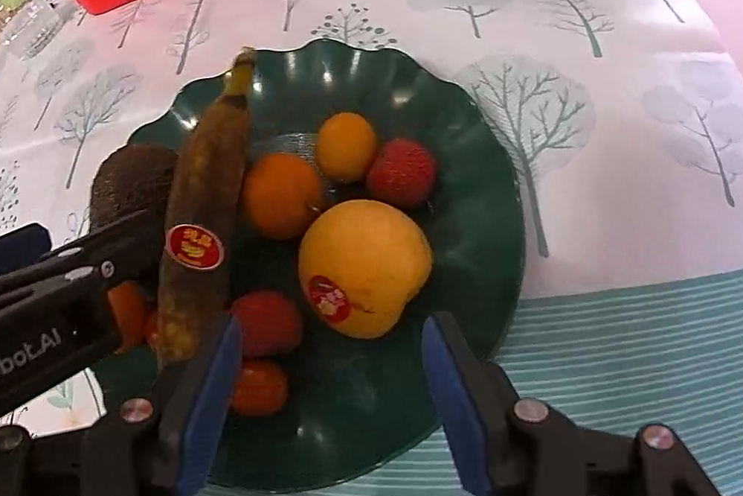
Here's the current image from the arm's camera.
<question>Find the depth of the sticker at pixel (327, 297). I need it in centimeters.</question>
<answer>16.8 cm</answer>
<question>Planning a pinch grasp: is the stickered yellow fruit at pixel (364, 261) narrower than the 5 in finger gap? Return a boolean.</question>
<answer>True</answer>
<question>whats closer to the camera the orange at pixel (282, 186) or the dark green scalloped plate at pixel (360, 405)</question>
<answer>The dark green scalloped plate</answer>
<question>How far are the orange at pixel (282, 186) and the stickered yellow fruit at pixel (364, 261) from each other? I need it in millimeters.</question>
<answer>60 mm</answer>
